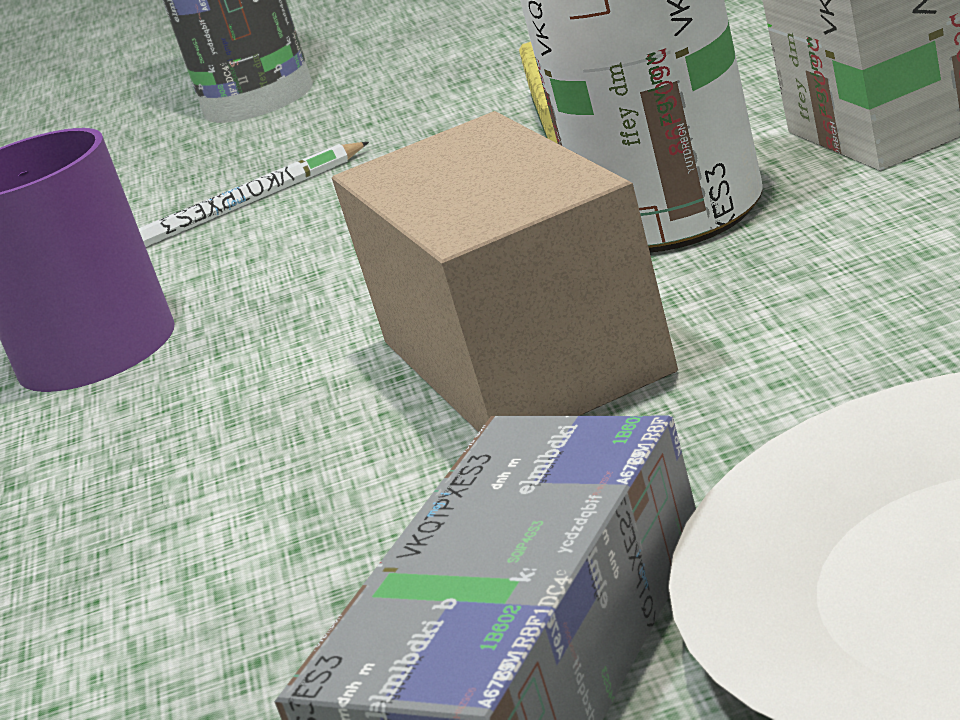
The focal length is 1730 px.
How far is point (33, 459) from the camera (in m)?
0.648
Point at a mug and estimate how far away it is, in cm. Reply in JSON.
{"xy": [73, 265], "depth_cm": 67.7}
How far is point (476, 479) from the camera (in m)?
0.467
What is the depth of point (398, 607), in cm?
42.2
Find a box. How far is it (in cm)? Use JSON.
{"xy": [508, 271], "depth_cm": 53.8}
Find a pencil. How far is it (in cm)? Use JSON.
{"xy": [248, 192], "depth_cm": 83.3}
